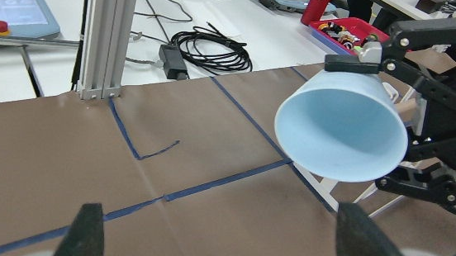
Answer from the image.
What forward advance puts the fingertips level with the light blue cup?
[a] 1.101 m [b] 0.157 m [c] 0.575 m [d] 0.300 m
[b] 0.157 m
Left or right: where is the light blue cup relative to the jaws?
[a] right [b] left
[a] right
